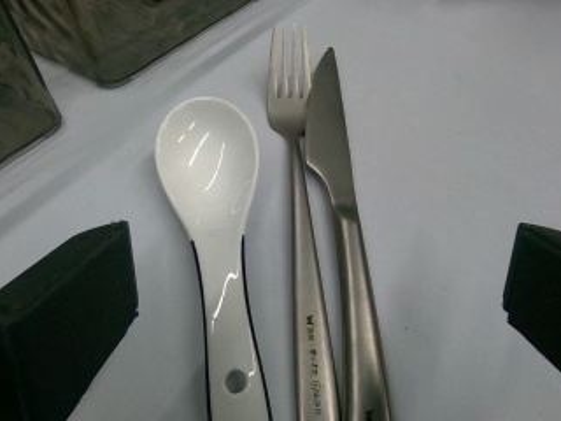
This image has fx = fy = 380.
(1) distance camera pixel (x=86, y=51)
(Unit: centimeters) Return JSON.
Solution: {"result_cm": 19}
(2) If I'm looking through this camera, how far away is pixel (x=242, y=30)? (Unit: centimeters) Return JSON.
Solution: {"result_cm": 25}
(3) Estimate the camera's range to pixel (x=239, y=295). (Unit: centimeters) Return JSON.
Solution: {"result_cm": 12}
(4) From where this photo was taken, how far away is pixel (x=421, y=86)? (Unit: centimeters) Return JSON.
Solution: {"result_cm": 22}
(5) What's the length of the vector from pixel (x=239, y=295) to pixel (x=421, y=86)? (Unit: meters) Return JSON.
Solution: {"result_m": 0.17}
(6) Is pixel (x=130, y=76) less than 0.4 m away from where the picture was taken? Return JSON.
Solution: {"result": true}
